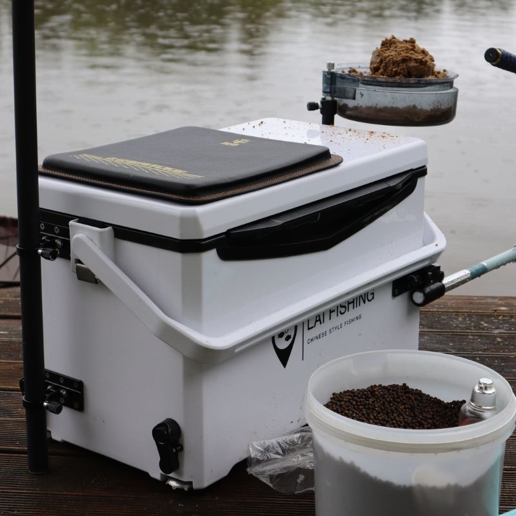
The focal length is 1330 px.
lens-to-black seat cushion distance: 1.61 meters
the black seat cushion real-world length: 0.37 meters
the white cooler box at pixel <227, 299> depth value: 1.55 meters
